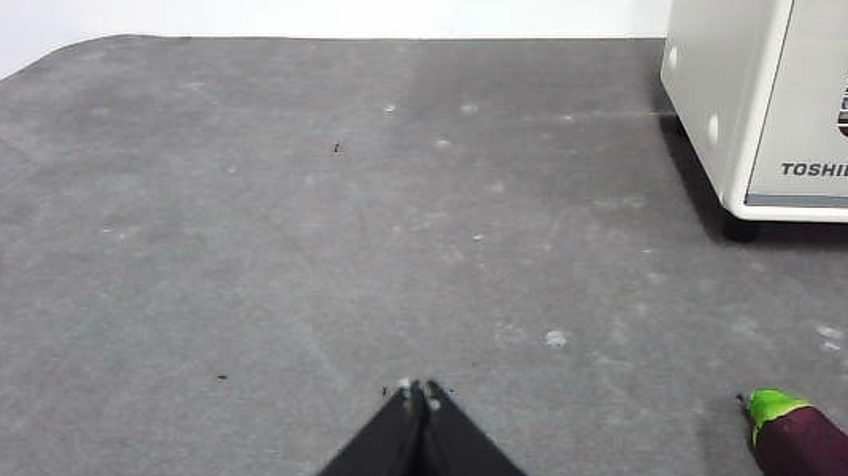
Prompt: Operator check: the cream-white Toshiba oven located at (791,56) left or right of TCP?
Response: right

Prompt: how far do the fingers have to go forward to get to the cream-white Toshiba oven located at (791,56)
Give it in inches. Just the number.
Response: 9

